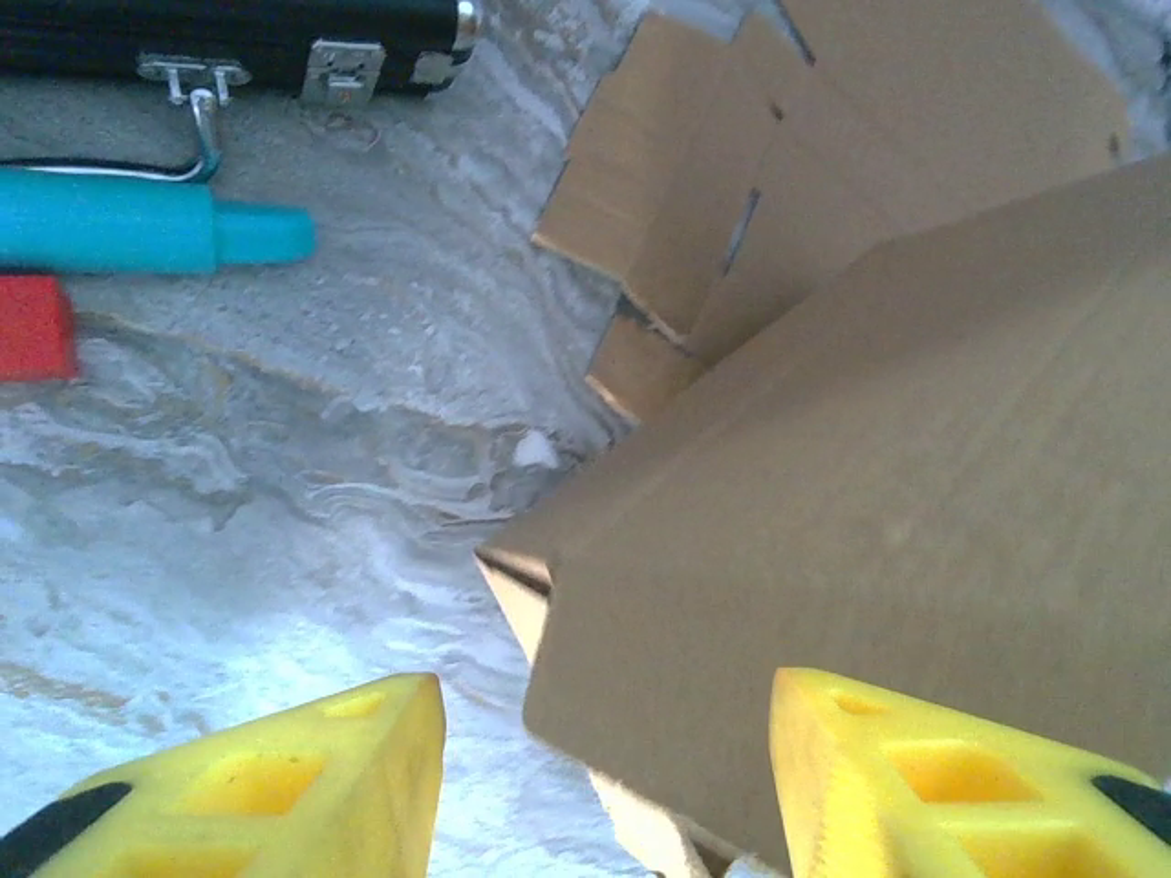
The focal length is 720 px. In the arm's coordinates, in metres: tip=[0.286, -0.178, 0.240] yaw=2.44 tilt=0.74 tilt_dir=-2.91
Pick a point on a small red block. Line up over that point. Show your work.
Small red block: pixel (39, 352)
Spot straight below the gripper: (339, 588)
Offset right in the image ≈ -0.100 m
Offset up in the image ≈ 0.080 m
Image right, in the arm's axes = (cos(yaw), sin(yaw)) = (cos(2.44), sin(2.44)) = (-0.764, 0.645)
Image up, in the arm's axes = (-sin(yaw), cos(yaw)) = (-0.645, -0.764)
Move = offset right * image right + offset up * image up = -0.100 * (-0.764, 0.645) + 0.080 * (-0.645, -0.764) = (0.025, -0.126) m
New position = tip + move = (0.286, -0.178) + (0.025, -0.126) = (0.311, -0.304) m
Distance to move = sqrt(0.025^2 + (-0.126)^2) = 0.128 m
Lined up before the move (within 0.02 m)? 0.128 >= 0.02, so no
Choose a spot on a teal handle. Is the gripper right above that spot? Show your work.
Teal handle: pixel (86, 224)
Spot straight below the gripper: (339, 588)
Offset right in the image ≈ -0.090 m
Offset up in the image ≈ 0.124 m
Image right, in the arm's axes = (cos(yaw), sin(yaw)) = (cos(2.44), sin(2.44)) = (-0.764, 0.645)
Image up, in the arm's axes = (-sin(yaw), cos(yaw)) = (-0.645, -0.764)
Move = offset right * image right + offset up * image up = -0.090 * (-0.764, 0.645) + 0.124 * (-0.645, -0.764) = (-0.011, -0.153) m
New position = tip + move = (0.286, -0.178) + (-0.011, -0.153) = (0.275, -0.331) m
Distance to move = sqrt((-0.011)^2 + (-0.153)^2) = 0.153 m
Lined up (within 0.02 m)? 0.153 >= 0.02, so no
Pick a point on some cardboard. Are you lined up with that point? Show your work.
Cardboard: pixel (738, 169)
Spot straight below the gripper: (339, 588)
Offset right in the image ≈ 0.203 m
Offset up in the image ≈ 0.224 m
Image right, in the arm's axes = (cos(yaw), sin(yaw)) = (cos(2.44), sin(2.44)) = (-0.764, 0.645)
Image up, in the arm's axes = (-sin(yaw), cos(yaw)) = (-0.645, -0.764)
Move = offset right * image right + offset up * image up = 0.203 * (-0.764, 0.645) + 0.224 * (-0.645, -0.764) = (-0.300, -0.040) m
New position = tip + move = (0.286, -0.178) + (-0.300, -0.040) = (-0.014, -0.218) m
Distance to move = sqrt((-0.300)^2 + (-0.040)^2) = 0.303 m
Lined up (within 0.02 m)? 0.303 >= 0.02, so no
